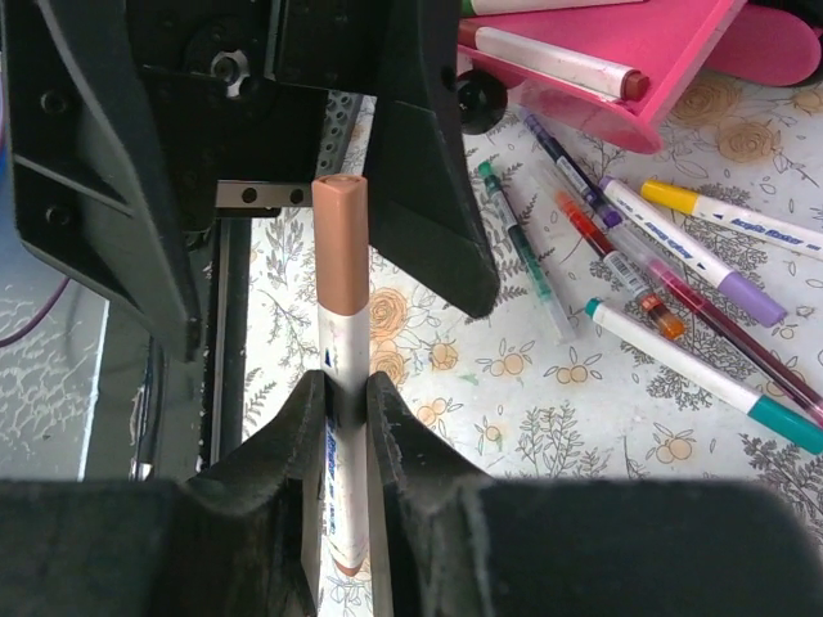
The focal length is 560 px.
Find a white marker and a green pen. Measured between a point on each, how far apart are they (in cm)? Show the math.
White marker: pixel (687, 250), depth ~ 29.9 cm
Green pen: pixel (543, 289), depth ~ 32.9 cm
Offset across the image ~ 7.1 cm
Depth offset = 32.9 - 29.9 = 3.0 cm
Straight-line distance = sqrt(offset across the image**2 + depth offset**2) = sqrt(7.1**2 + 3.0**2) = 7.7 cm
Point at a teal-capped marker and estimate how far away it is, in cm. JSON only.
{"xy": [778, 418], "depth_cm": 25.3}
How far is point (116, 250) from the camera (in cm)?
13.7
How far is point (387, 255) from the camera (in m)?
0.199
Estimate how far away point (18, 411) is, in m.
0.530
